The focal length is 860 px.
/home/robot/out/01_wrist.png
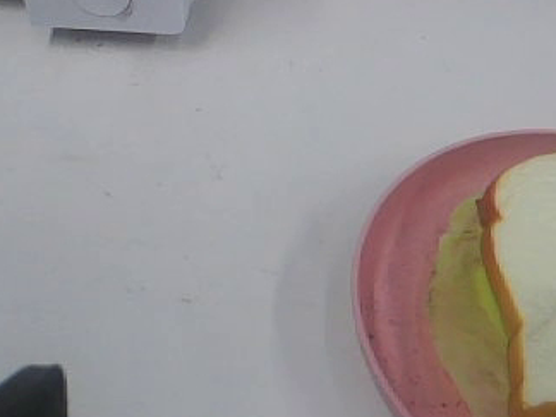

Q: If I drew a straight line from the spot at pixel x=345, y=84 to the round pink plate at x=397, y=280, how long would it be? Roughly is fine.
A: approximately 15 cm
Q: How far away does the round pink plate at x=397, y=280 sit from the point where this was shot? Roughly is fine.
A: approximately 41 cm
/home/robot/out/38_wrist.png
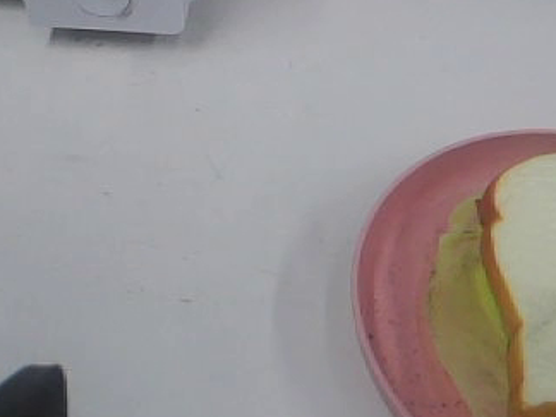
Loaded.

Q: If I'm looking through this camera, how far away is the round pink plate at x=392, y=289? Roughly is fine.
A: approximately 41 cm
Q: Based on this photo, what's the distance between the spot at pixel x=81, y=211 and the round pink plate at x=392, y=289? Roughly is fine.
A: approximately 17 cm
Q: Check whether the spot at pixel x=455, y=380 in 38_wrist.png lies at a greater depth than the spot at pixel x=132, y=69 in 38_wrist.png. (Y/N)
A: N
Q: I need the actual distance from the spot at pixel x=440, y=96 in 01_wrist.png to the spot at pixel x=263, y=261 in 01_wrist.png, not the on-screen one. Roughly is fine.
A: approximately 16 cm
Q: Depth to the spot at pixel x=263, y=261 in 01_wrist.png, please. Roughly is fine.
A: approximately 43 cm
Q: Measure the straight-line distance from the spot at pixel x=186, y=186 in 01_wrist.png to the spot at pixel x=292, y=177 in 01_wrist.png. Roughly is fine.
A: approximately 6 cm
